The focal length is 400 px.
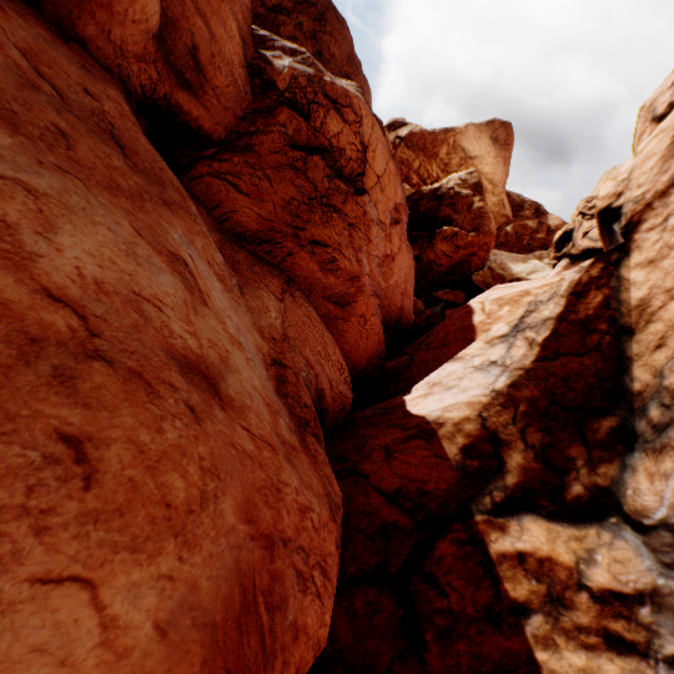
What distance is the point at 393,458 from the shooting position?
31.3 ft

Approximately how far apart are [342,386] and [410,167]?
48048 millimetres

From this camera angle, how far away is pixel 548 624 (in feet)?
25.7

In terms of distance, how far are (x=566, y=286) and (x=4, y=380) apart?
12.1 metres

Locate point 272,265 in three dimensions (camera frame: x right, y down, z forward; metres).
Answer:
(-2.06, -2.33, 12.73)

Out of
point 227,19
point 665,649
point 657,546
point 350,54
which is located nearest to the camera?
point 665,649

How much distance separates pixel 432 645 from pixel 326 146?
18.7 metres

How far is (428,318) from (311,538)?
1657 centimetres

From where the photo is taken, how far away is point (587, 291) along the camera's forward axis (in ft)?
35.4

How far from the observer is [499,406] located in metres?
10.3

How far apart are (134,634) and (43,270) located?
3.79m

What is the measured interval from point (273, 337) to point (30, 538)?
19.9 ft

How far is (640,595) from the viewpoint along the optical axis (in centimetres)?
784

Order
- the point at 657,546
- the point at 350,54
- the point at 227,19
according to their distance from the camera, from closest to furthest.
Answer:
the point at 657,546
the point at 227,19
the point at 350,54

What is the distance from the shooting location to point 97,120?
827 centimetres

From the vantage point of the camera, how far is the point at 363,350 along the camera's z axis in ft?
48.0

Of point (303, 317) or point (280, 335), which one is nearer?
point (280, 335)

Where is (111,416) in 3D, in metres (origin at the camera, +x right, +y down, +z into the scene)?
(-2.29, 0.80, 4.12)

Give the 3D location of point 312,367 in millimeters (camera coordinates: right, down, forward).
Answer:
(-607, 749, 10104)

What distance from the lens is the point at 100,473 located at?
3738 mm

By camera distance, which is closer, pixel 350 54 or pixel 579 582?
pixel 579 582

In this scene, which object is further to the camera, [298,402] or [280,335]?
[280,335]

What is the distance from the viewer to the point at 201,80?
14.4 m
